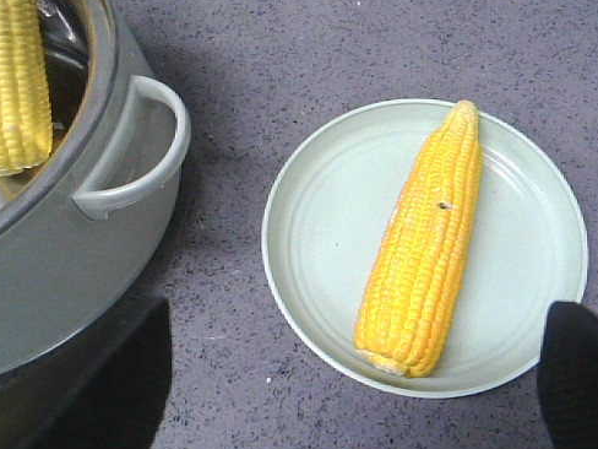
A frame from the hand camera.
Input: Suppose the arm on whichever side of the frame is closer handles the corn. Is that the left-side arm?
Output: no
Input: Drag the corn horizontally toward the nearest side edge of the frame. Which of its sides is at the front, left or right?
Output: right
